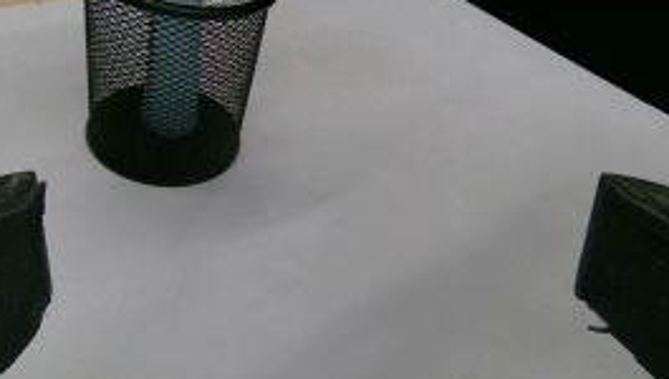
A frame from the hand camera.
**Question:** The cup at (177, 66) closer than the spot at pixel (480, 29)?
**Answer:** Yes.

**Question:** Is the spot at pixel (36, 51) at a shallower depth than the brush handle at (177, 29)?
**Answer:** No.

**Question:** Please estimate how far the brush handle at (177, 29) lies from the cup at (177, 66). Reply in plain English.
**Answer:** Approximately 1.8 cm.

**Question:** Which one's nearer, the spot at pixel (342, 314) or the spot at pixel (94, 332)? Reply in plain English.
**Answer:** The spot at pixel (94, 332), by the look of it.

